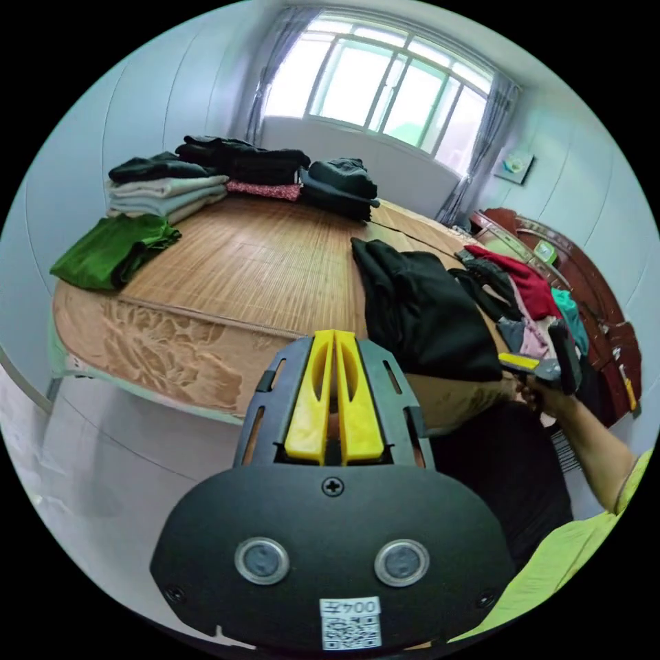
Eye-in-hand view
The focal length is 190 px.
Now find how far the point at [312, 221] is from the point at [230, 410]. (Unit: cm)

Approx. 75.6cm

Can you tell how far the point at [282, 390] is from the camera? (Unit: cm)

Approx. 8.1cm

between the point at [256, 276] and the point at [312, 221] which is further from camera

The point at [312, 221]

